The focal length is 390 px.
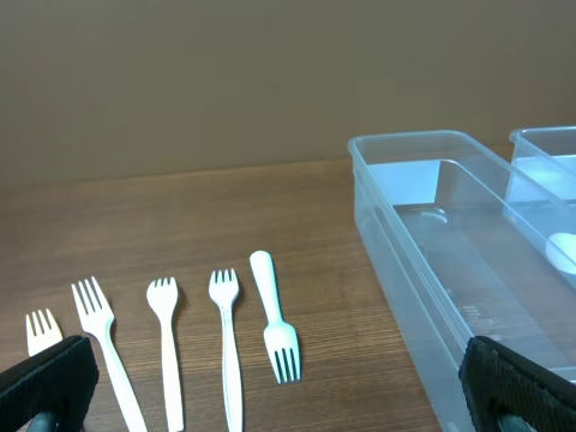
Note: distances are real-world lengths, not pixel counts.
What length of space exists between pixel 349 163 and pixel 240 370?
0.399 m

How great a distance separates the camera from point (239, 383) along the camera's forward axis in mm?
287

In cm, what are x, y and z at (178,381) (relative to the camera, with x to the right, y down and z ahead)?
(-8.2, 12.4, 28.9)

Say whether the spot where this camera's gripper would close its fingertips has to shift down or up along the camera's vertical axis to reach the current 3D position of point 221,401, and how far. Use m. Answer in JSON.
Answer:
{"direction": "down", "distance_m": 0.098}

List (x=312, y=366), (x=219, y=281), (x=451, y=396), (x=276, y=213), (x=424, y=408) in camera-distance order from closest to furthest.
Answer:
(x=451, y=396) < (x=424, y=408) < (x=312, y=366) < (x=219, y=281) < (x=276, y=213)

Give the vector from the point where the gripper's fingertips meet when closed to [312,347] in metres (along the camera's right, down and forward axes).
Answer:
(0.022, 0.072, 0.218)

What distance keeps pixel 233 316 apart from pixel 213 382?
6.8 centimetres

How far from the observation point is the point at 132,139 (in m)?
0.587

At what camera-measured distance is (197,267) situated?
41.0 centimetres

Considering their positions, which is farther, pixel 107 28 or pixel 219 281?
pixel 107 28

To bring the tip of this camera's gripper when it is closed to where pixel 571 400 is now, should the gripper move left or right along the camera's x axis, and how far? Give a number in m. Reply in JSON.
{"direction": "right", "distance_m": 0.049}

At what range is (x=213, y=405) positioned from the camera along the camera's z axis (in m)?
0.273

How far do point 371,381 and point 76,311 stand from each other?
27.3cm

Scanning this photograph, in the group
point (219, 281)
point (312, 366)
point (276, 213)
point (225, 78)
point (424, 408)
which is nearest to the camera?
point (424, 408)

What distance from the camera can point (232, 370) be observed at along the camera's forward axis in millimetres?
296

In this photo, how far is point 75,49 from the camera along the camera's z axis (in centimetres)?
51.4

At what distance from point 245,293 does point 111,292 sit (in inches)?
5.33

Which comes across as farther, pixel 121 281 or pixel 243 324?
pixel 121 281

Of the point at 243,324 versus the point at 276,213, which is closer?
the point at 243,324

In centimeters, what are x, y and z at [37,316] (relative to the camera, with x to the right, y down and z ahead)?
(-23.3, 9.3, 35.5)

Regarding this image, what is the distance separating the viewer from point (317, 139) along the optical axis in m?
0.622

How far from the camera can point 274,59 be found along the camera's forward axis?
21.59 inches

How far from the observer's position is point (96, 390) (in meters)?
0.286

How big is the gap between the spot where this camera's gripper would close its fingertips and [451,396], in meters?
0.180

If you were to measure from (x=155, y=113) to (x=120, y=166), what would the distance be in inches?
4.19

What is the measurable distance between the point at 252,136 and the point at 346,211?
0.208m

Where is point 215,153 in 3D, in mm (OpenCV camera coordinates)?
(-115, -99, 614)
